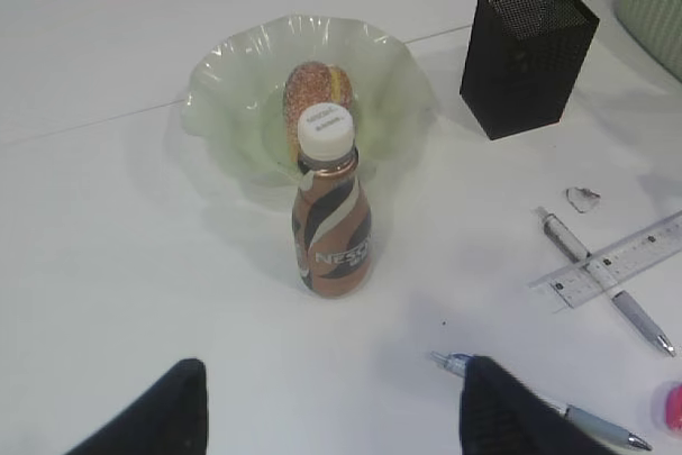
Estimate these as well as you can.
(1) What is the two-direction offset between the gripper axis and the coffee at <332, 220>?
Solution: Right: 2 millimeters, down: 37 millimeters
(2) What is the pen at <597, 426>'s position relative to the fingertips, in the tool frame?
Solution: Right: 177 millimeters, down: 167 millimeters, forward: 202 millimeters
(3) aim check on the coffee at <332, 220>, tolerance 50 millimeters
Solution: Yes
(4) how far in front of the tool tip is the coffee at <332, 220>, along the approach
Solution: 240 millimeters
